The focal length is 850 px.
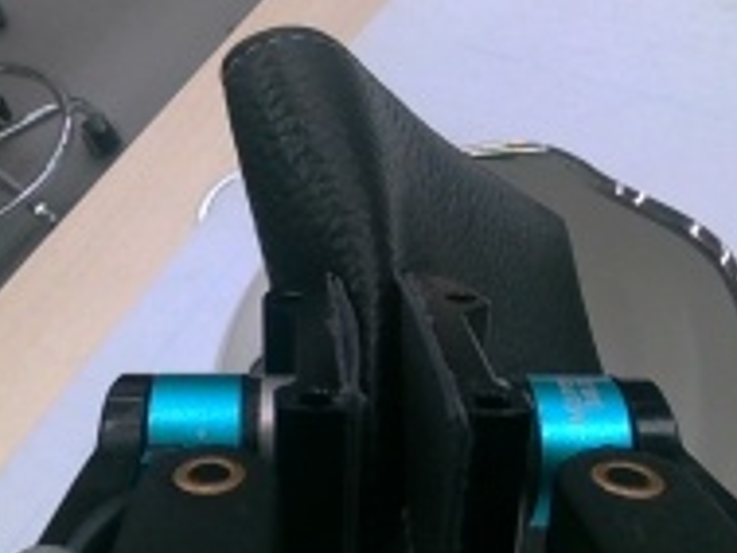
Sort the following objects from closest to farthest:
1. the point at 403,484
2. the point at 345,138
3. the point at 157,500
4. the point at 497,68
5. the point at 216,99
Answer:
the point at 157,500 < the point at 403,484 < the point at 345,138 < the point at 497,68 < the point at 216,99

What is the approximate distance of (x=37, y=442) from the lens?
0.984ft

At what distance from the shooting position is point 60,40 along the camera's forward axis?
4.684ft

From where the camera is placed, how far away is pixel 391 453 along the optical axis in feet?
0.33

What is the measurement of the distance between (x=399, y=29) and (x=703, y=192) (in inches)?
6.21

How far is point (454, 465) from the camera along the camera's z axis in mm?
83

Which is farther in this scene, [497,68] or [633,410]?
[497,68]

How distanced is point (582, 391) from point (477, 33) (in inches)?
13.02

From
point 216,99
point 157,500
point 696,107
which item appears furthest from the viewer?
point 216,99

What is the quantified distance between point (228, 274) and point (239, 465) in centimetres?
26.2

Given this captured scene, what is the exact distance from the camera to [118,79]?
1350 mm

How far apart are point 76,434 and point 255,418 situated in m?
0.23

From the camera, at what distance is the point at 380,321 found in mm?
113

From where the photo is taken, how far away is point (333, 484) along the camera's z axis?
84 millimetres

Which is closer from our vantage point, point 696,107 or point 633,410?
point 633,410

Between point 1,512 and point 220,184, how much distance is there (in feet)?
0.55

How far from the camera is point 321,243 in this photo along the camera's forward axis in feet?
0.39

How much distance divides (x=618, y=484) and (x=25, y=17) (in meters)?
1.61

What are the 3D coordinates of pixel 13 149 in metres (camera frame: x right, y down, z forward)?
(-0.548, -0.195, 1.276)

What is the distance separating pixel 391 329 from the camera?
11.2 cm

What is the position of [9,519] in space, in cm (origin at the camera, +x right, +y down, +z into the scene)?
(-12.7, 8.6, 28.3)

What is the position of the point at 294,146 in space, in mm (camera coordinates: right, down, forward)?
(-11, -18, 119)

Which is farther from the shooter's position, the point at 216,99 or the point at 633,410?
the point at 216,99
